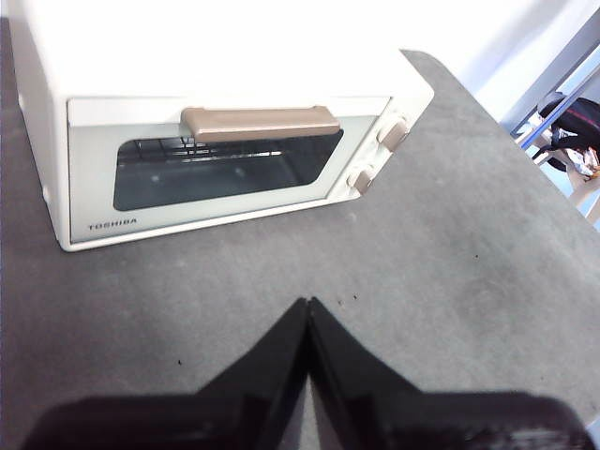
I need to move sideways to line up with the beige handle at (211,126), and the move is 2.8 in left.
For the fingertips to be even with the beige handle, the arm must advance 8.4 in.
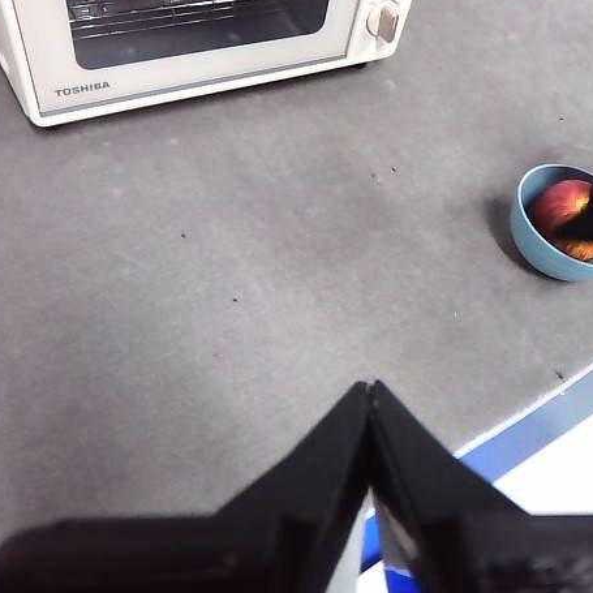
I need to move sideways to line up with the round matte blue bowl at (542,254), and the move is 6.1 in right.
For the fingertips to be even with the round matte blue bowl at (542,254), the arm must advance 15.8 in.
